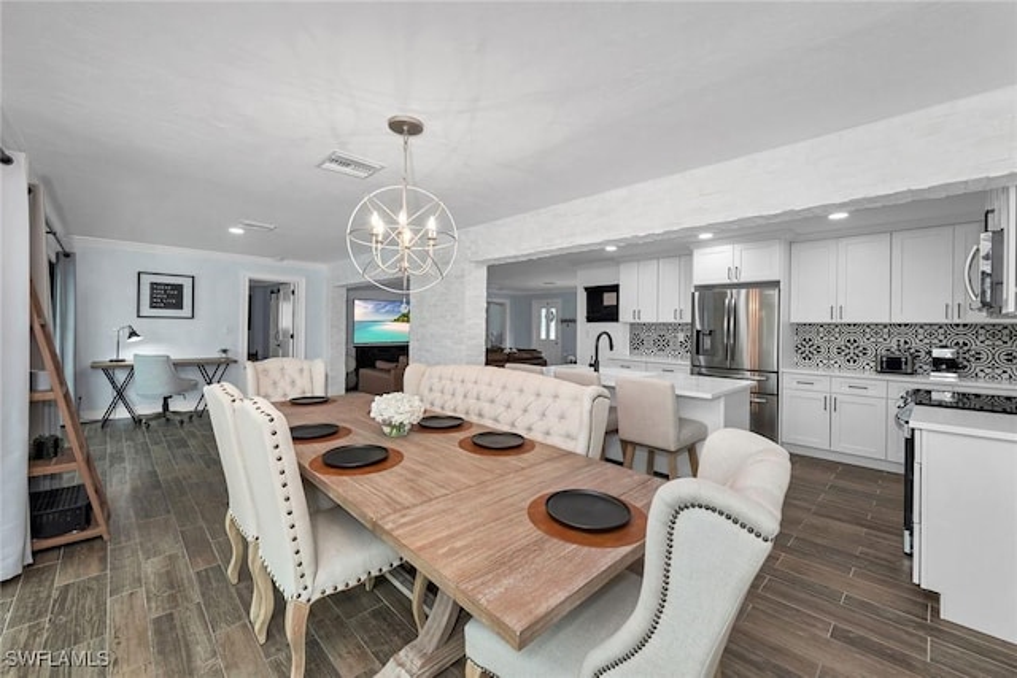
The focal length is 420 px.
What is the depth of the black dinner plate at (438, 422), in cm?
250.2
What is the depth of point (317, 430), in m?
2.24
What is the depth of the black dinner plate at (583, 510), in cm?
134.6
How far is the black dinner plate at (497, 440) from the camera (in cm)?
211.5
